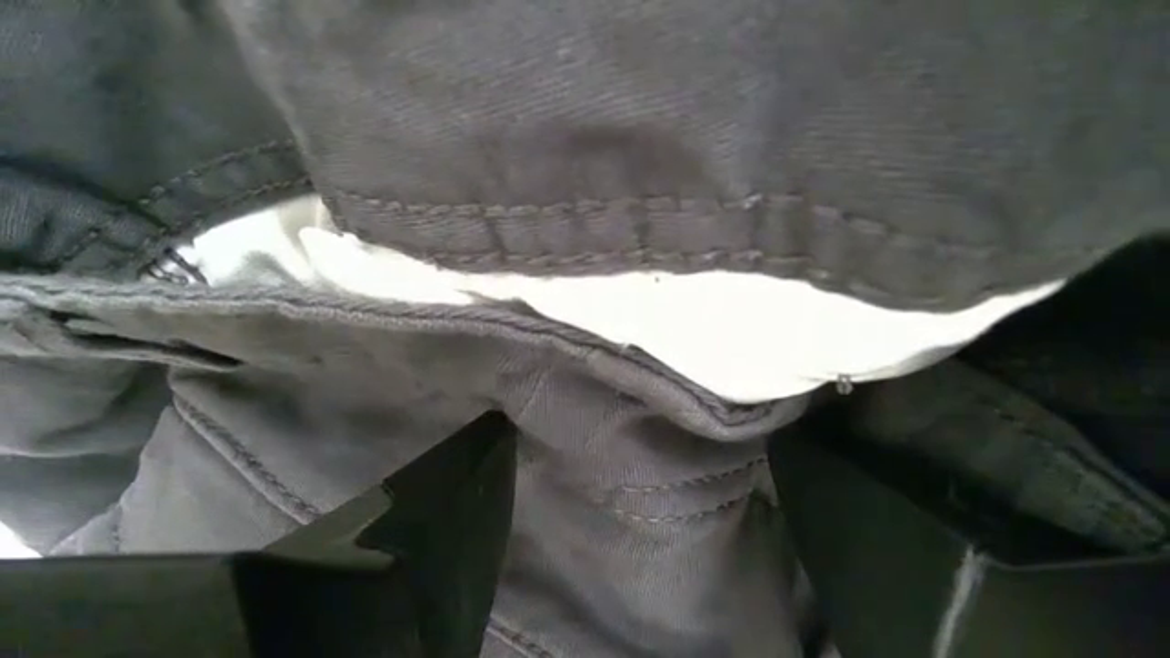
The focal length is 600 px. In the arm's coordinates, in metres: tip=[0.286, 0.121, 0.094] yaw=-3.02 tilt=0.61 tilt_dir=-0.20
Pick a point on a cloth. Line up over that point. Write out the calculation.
Cloth: pixel (629, 485)
Going straight down, the gripper lands at: (646, 432)
Gap right in the image: about 0.004 m
Gap up in the image: about -0.005 m
Image right, in the arm's axes = (cos(yaw), sin(yaw)) = (cos(-3.02), sin(-3.02)) = (-0.993, -0.121)
Image up, in the arm's axes = (-sin(yaw), cos(yaw)) = (0.121, -0.993)
Move = gap right * image right + gap up * image up = 0.004 * (-0.993, -0.121) + (-0.005) * (0.121, -0.993) = (-0.005, 0.004) m
Target = tip + move = (0.286, 0.121) + (-0.005, 0.004) = (0.281, 0.125) m
Distance to move = sqrt((-0.005)^2 + 0.004^2) = 0.006 m
Lined up to begin with (within 0.02 m)? 0.006 < 0.02, so yes
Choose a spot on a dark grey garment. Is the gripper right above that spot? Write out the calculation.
Dark grey garment: pixel (604, 165)
Going straight down, the gripper lands at: (646, 432)
Gap right in the image: about 0.016 m, after correcting for the viewing angle (in raw pixels, the point is left of the landing spot)
Gap up in the image: about 0.043 m
Image right, in the arm's axes = (cos(yaw), sin(yaw)) = (cos(-3.02), sin(-3.02)) = (-0.993, -0.121)
Image up, in the arm's axes = (-sin(yaw), cos(yaw)) = (0.121, -0.993)
Move = gap right * image right + gap up * image up = 0.016 * (-0.993, -0.121) + 0.043 * (0.121, -0.993) = (-0.011, -0.045) m
Target = tip + move = (0.286, 0.121) + (-0.011, -0.045) = (0.275, 0.076) m
Distance to move = sqrt((-0.011)^2 + (-0.045)^2) = 0.046 m
Lined up (within 0.02 m)? 0.046 >= 0.02, so no
